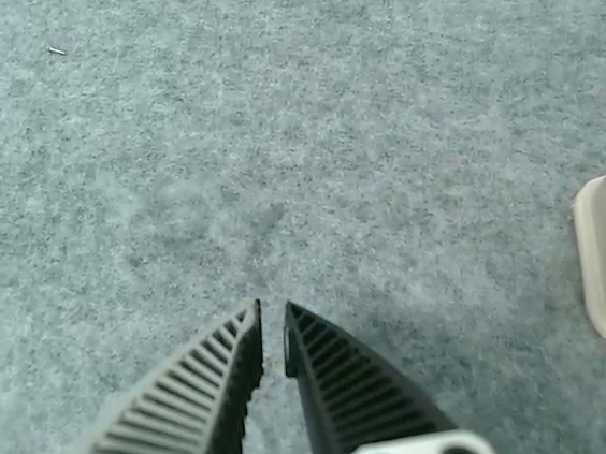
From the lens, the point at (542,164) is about 18 centimeters away.
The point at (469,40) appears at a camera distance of 21 centimeters.
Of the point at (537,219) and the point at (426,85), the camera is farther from the point at (426,85).
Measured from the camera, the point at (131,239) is 17 centimeters away.
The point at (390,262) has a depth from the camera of 17 centimeters.
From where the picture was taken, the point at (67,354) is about 16 centimeters away.
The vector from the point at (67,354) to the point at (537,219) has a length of 16 centimeters.
